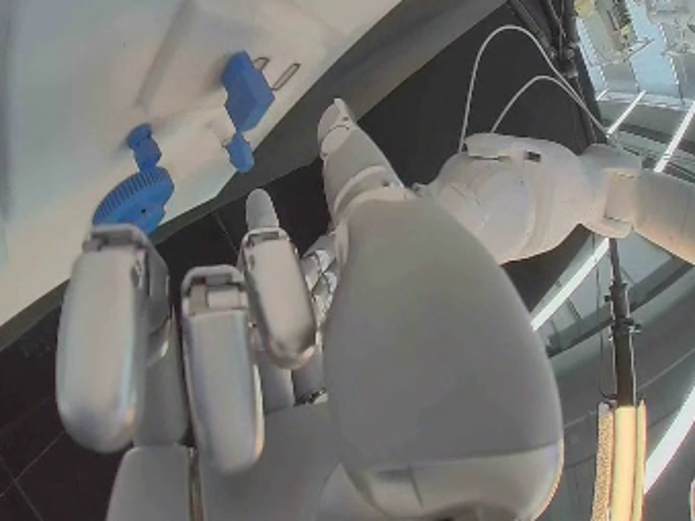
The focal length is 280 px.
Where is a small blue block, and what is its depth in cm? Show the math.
Location: (249, 95)
Endpoints: (230, 63), (258, 120)
Span in pixels = √((258 - 230)² + (120 - 63)²) = 64 px
Actual span ≈ 2.8 cm
Depth = focal length × actual span / span in pixels = 280 × 2.8 / 64 = 12.2 cm
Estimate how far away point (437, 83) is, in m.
0.607
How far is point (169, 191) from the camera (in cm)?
17.3
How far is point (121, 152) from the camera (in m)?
0.115
